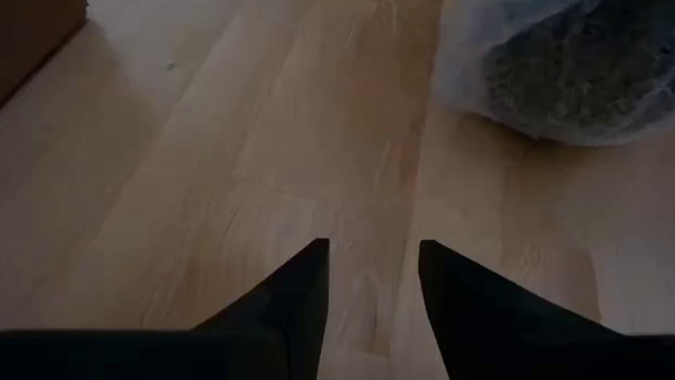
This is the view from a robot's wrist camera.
**Question:** How far back from the lens is the spot at pixel [411, 370]? Roughly is fine. Don't use digits.
**Answer:** One hundred thirty-six millimetres.

**Question:** What's the camera's distance to the spot at pixel [187, 129]? Roughly is fine. Don't use digits.
**Answer:** One hundred eighty-two millimetres.

**Question:** What's the distance between the spot at pixel [637, 332] and the spot at pixel [187, 129]? Roughly is fine. Don't use digits.
**Answer:** Two hundred twenty-five millimetres.

**Question:** Give an estimate of the distance between the spot at pixel [302, 271] and the spot at pixel [578, 253]. Roughly is fine. Don't use digits.
**Answer:** One hundred forty-eight millimetres.

**Question:** What's the camera's distance to the spot at pixel [349, 48]? Roughly is fine. Don't use digits.
**Answer:** Two hundred twenty-four millimetres.

**Question:** Which one is less deep in the scene, the spot at pixel [302, 271] or the spot at pixel [586, 239]?
**Answer:** The spot at pixel [302, 271].

